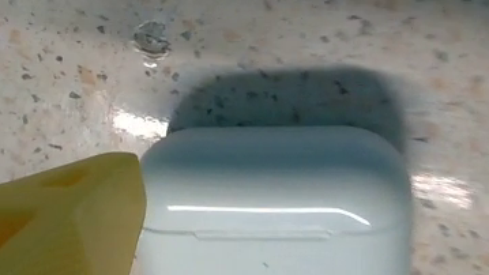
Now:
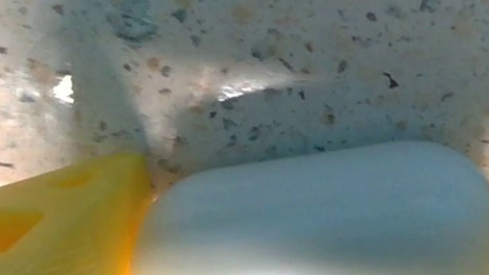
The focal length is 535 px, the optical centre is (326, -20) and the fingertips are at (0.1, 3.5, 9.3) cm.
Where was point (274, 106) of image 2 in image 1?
[254, 106]
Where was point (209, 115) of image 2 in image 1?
[206, 111]
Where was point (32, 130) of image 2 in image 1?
[77, 119]
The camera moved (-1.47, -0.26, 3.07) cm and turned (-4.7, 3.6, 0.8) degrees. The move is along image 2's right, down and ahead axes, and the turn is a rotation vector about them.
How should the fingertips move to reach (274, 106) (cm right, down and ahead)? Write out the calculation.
In image 1: (254, 106)
Lens distortion: small
Corrected for the turn = (254, 106) rotated by (4.7, -3.6, -0.8) degrees = (222, 63)
Disparity in x = 222 - 274 = -52 px
Pixels from centre = 222 - 326 = -104 px
Depth = (focal length * move right - pixels from centre * move ahead) / disparity = (535 * (-1.47) - (-104) * 3.07) / (-52) = (-786.45 - (-319.28)) / (-52) = -467.17 / (-52) = 9.0 cm
Right of the camera = (x - centre x) * depth / focal length = (274 - 326) * 9.0 / 535 = -0.9 cm
Down from the camera = (y - centre y) * depth / focal length = (106 - (-20)) * 9.0 / 535 = 2.1 cm
From the fingertips = (right, down, depth) - fingertips = (-0.9, 2.1, 9.0) - (0.1, 3.5, 9.3) = (-1.0, -1.4, -0.3) cm
Between the fingers? maybe
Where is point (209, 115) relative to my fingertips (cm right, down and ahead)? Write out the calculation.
In image 1: (206, 111)
Lens distortion: small
Corrected for the turn = (206, 111) rotated by (4.7, -3.6, -0.8) degrees = (174, 69)
Disparity in y = 69 - 115 = -46 px
Pixels from centre = 69 - (-20) = 89 px
Depth = (focal length * move down - pixels from centre * move ahead) / disparity = (535 * (-0.26) - 89 * 3.07) / (-46) = (-139.1 - 273.23) / (-46) = -412.33 / (-46) = 9.0 cm
Right of the camera = (x - centre x) * depth / focal length = (209 - 326) * 9.0 / 535 = -2.0 cm
Down from the camera = (y - centre y) * depth / focal length = (115 - (-20)) * 9.0 / 535 = 2.3 cm
From the fingertips = (right, down, depth) - fingertips = (-2.0, 2.3, 9.0) - (0.1, 3.5, 9.3) = (-2.1, -1.2, -0.3) cm
Between the fingers? maybe
